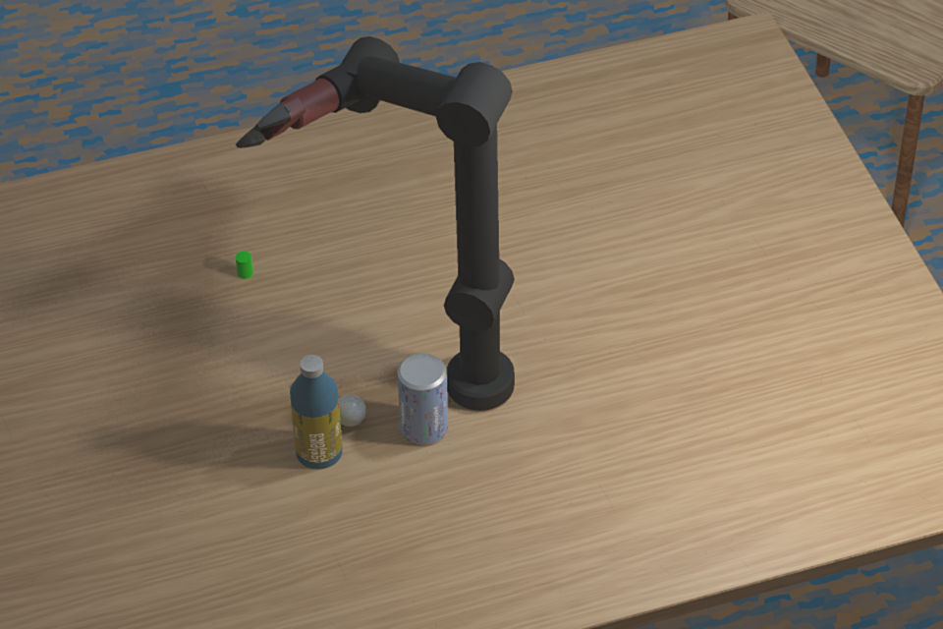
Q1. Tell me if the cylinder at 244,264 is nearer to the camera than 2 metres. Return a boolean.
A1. False

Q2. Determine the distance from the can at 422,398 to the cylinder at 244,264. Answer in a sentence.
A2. The vector from the can at 422,398 to the cylinder at 244,264 has a length of 0.42 metres.

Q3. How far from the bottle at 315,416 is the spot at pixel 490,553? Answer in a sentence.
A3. The straight-line distance between the spot at pixel 490,553 and the bottle at 315,416 is 0.29 metres.

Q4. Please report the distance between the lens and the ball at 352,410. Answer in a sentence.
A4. The ball at 352,410 appears at a camera distance of 3.45 metres.

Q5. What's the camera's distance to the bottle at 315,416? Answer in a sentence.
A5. Looking through the camera, the bottle at 315,416 is about 3.35 metres away.

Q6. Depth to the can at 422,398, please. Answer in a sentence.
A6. The can at 422,398 sits 3.38 metres from the camera.

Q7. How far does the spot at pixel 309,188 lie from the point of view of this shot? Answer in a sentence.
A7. The range from the camera to the spot at pixel 309,188 is 3.80 metres.

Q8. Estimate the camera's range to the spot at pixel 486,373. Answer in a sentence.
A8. The distance between the lens and the spot at pixel 486,373 is 3.47 metres.

